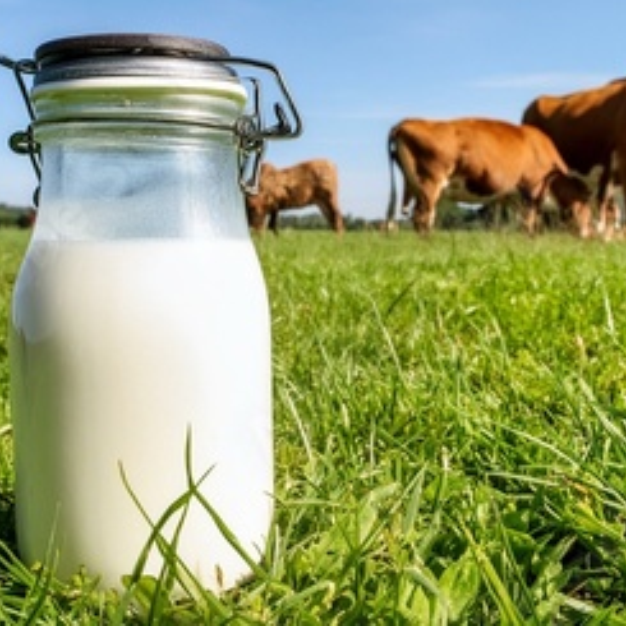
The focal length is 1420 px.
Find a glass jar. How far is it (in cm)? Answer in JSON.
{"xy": [139, 318], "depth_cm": 53.5}
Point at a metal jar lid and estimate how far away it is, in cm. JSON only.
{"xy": [152, 90], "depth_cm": 53.2}
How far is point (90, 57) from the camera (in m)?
0.535
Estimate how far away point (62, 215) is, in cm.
55.5
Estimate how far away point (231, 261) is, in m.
0.555
